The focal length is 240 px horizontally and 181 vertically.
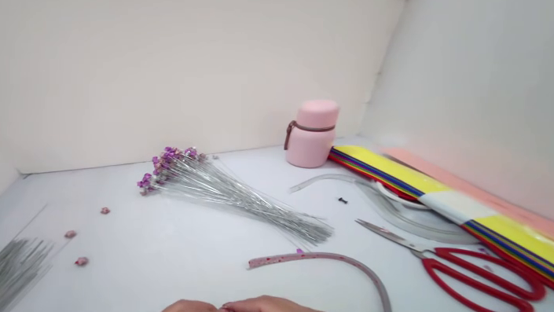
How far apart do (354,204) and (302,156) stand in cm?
15.3

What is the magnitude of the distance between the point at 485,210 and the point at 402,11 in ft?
1.545

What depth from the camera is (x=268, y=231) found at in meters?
0.354

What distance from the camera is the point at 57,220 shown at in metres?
0.302

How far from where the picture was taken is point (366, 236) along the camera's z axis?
382mm

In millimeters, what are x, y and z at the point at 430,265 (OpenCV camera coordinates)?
(169, 171, 352)

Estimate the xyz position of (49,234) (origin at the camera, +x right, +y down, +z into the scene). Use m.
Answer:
(-0.331, 0.158, 0.274)

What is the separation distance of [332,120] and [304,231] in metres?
0.267

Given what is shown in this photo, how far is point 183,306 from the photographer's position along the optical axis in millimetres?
173

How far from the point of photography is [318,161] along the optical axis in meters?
0.553

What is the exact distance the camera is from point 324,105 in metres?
0.482

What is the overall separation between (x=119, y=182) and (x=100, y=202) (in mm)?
72

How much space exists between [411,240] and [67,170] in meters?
0.635

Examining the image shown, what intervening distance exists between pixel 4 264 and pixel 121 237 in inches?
6.24

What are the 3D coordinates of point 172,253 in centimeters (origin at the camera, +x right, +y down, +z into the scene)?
(-13.2, 17.1, 29.0)

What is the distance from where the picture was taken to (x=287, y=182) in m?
0.481

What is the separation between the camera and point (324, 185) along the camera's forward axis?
485mm

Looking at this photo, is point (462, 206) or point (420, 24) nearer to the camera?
point (462, 206)

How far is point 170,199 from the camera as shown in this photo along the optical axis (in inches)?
15.29

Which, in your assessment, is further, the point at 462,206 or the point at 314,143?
the point at 314,143
